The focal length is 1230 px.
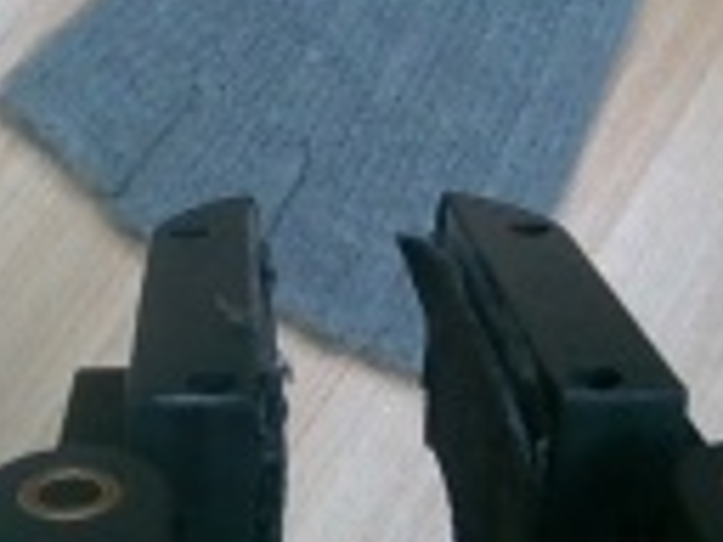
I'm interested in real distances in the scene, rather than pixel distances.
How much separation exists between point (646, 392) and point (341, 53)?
0.14 meters

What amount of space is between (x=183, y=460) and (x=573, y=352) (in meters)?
0.03

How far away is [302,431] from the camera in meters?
0.20

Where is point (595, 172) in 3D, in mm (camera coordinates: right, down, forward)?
(42, -18, 229)

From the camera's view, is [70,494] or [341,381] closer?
[70,494]

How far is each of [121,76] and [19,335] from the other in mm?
46

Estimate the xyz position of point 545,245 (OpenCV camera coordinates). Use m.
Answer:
(0.015, -0.002, 0.105)

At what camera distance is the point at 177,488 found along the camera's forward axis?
0.08 m

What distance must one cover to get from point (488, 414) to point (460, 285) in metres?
0.01

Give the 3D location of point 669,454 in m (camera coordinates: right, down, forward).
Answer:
(0.020, 0.012, 0.082)

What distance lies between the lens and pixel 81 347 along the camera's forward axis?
0.637ft

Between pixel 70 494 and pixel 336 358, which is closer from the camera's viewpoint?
pixel 70 494

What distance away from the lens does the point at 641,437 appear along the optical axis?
0.08 meters

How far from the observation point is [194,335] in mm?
89

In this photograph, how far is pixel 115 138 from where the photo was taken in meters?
0.20

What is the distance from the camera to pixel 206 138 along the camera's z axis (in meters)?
0.20

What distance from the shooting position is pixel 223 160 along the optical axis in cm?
20.3

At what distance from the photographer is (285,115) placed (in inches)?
8.20
